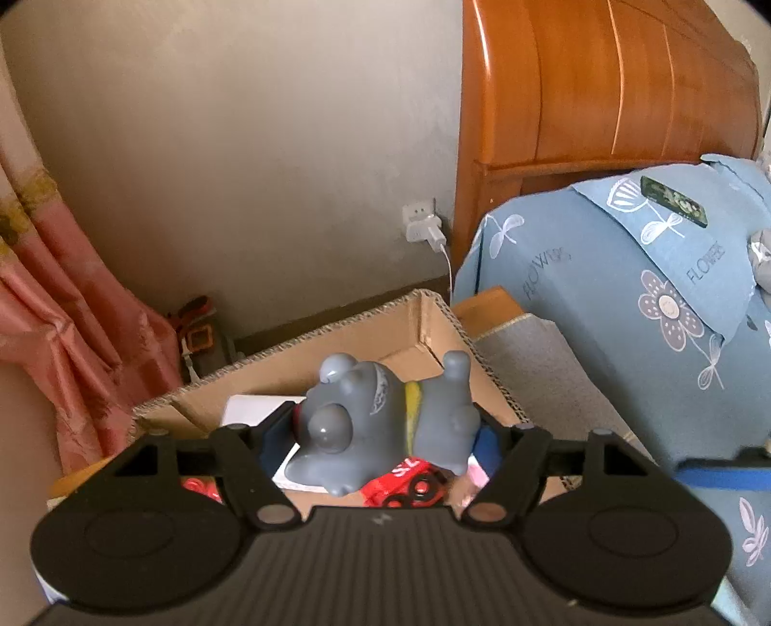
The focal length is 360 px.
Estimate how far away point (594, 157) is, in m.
0.61
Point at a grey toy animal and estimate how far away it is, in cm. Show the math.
Pixel: (360, 420)
Edge pixels: (295, 425), (480, 422)
Size in the image = √((480 − 295)² + (425 − 422)²) = 185 px
True size ≈ 6.3 cm
Distance = focal length × true size / size in the image = 360 × 6.3 / 185 = 12.3 cm
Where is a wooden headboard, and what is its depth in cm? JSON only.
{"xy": [574, 90], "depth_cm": 48.9}
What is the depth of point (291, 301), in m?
0.88
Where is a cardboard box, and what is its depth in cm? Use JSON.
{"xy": [408, 333], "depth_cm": 29.2}
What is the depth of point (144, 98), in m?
0.42
